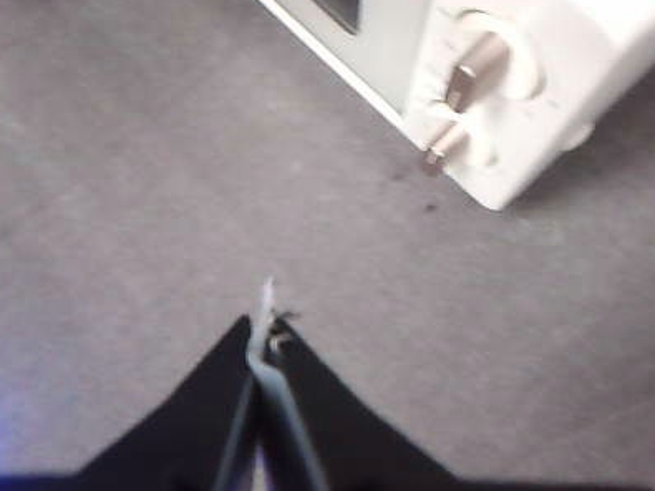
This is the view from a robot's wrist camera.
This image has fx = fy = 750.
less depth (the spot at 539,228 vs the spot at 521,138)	the spot at 521,138
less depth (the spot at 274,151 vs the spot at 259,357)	the spot at 259,357
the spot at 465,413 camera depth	14.7in
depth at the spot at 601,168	15.6in
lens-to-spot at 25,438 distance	14.5in
